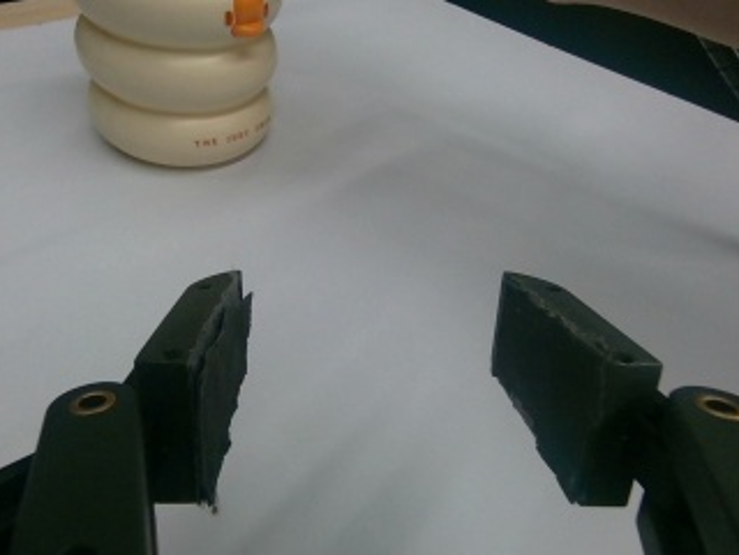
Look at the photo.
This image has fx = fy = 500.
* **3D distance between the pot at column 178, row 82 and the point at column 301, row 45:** 21.7 cm
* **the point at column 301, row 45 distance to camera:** 41.3 cm
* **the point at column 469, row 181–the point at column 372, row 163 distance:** 6.3 cm
